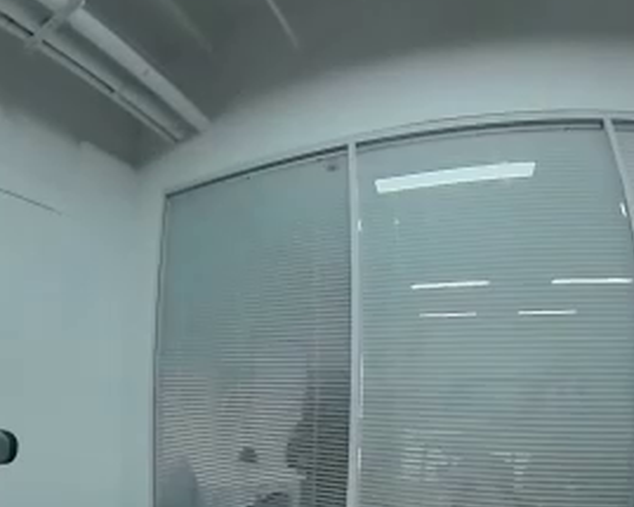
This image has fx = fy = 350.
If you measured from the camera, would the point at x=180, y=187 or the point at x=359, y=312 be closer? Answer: point at x=359, y=312
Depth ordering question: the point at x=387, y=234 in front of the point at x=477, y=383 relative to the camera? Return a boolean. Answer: false
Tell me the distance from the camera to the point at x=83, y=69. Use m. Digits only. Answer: 1.61
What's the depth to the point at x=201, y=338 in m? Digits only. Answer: 1.69
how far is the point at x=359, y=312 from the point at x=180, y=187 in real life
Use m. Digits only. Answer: 1.28
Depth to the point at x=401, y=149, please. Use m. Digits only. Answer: 1.64
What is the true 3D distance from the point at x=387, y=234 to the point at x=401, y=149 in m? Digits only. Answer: 0.41
